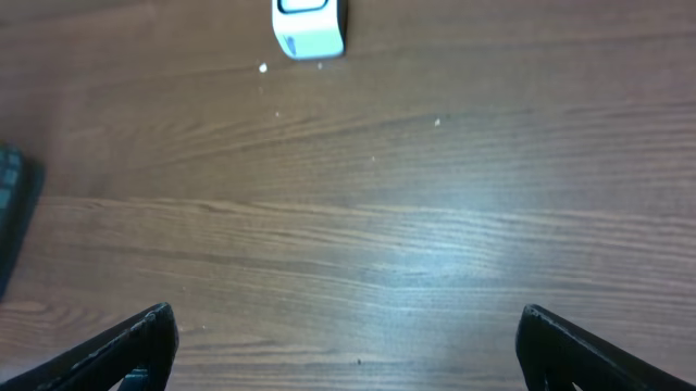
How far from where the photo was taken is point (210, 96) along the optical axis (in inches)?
21.16

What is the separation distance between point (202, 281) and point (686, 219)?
526mm

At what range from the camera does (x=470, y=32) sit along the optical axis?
1.467ft

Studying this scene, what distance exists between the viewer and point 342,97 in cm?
47.2

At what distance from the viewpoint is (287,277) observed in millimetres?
422

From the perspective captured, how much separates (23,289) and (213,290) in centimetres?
33.7

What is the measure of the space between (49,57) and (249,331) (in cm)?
68.9

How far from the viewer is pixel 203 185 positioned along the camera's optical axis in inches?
19.46

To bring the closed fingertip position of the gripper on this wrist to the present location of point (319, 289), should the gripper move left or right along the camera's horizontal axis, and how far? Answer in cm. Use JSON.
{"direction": "left", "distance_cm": 2.9}

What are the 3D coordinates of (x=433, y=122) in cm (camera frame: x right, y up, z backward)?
(10.7, 8.7, -42.6)

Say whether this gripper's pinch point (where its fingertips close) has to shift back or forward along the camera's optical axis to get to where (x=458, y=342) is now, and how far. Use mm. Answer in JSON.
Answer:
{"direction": "forward", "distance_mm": 258}

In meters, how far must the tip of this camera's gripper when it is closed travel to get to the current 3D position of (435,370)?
0.307

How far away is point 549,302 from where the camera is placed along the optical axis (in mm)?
341

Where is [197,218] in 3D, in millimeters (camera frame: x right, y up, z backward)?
(-201, -34, -481)

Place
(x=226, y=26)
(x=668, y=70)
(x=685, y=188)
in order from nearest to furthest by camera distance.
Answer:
(x=685, y=188) → (x=668, y=70) → (x=226, y=26)

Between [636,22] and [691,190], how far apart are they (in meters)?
0.199

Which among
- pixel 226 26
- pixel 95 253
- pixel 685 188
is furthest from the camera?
pixel 226 26

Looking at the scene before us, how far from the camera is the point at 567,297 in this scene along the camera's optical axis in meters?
0.338

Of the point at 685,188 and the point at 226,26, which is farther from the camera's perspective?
the point at 226,26

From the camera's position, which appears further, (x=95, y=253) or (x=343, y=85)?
(x=95, y=253)

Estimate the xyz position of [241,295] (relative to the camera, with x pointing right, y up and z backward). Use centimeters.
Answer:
(-12.6, -12.5, -43.1)

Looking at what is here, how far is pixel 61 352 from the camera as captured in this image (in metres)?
0.482

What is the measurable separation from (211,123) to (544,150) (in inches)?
17.39

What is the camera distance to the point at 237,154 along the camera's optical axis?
49.3cm

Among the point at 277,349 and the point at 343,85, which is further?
the point at 343,85

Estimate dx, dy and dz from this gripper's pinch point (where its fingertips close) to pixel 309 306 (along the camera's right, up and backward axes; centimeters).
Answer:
(-4.0, -9.5, -31.0)

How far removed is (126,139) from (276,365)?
42.6cm
